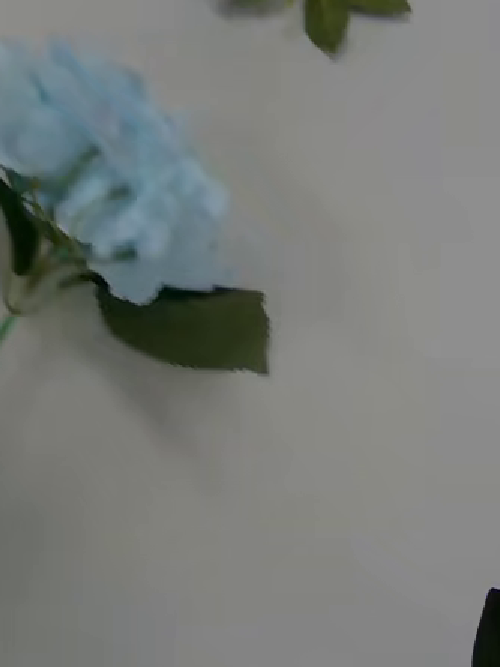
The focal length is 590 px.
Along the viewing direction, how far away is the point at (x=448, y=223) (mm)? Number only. 321
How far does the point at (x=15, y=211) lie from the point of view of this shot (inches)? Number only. 10.3
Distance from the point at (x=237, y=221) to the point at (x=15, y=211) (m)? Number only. 0.116
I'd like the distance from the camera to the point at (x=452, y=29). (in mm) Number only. 351
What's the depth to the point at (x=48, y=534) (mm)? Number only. 278
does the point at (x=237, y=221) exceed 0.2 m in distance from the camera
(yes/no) Yes
